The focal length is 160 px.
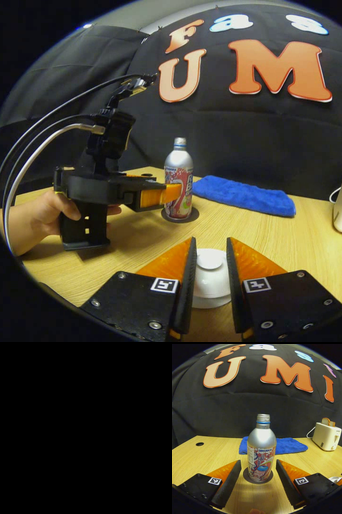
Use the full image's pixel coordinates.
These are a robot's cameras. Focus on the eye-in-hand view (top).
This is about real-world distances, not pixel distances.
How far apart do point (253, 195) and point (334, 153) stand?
34.4 cm

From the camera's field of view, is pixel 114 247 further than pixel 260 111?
No

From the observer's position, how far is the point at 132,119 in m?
0.217

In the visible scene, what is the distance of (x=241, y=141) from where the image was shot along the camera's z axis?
1.713 ft

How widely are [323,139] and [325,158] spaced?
7.6 centimetres

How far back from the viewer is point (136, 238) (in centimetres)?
27.9

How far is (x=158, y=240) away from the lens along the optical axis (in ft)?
0.907

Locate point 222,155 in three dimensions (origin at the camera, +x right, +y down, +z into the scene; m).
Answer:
(0.213, -0.076, 0.596)

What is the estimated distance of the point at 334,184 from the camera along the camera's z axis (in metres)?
0.289

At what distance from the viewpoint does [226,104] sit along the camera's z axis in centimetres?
52.3

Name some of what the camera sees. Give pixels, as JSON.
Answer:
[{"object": "white domed teacup lid", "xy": [210, 263]}]

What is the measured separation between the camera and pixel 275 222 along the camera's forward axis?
30.2cm

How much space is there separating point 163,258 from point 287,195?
56.0 centimetres

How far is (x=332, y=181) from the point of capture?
293 mm

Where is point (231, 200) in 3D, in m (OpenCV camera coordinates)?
(0.185, 0.108, 0.436)

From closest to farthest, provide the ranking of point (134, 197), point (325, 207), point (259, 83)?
1. point (134, 197)
2. point (325, 207)
3. point (259, 83)

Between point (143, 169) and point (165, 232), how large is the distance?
0.599 m

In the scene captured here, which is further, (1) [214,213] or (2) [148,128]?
(2) [148,128]
